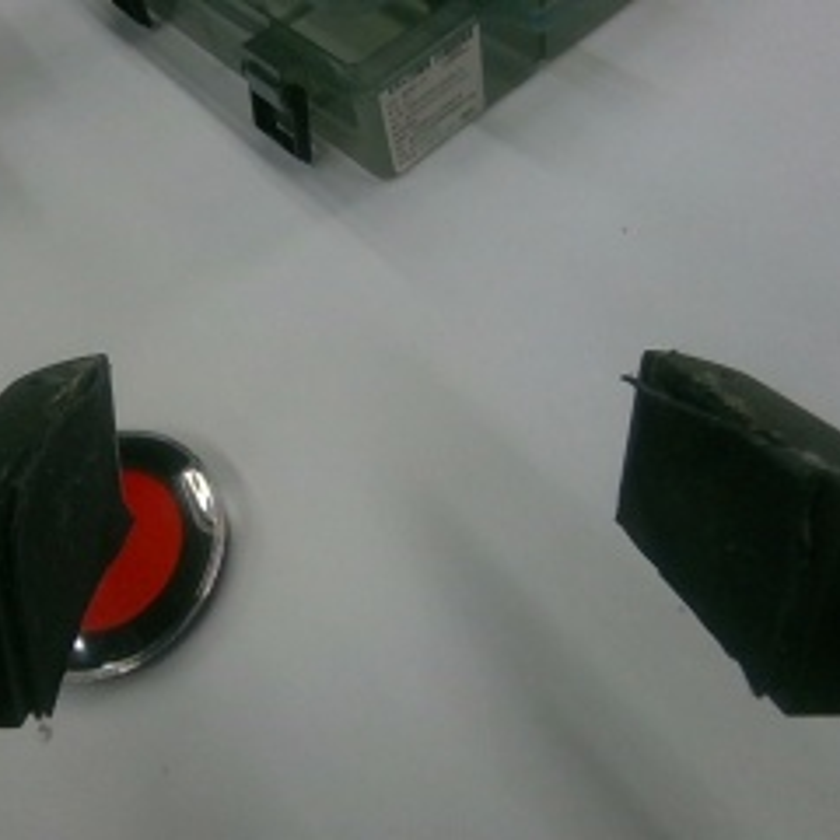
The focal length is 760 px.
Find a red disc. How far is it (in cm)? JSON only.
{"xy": [141, 572], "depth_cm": 17.1}
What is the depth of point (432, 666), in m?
0.152
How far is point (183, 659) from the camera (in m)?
0.167
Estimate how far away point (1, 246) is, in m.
0.259
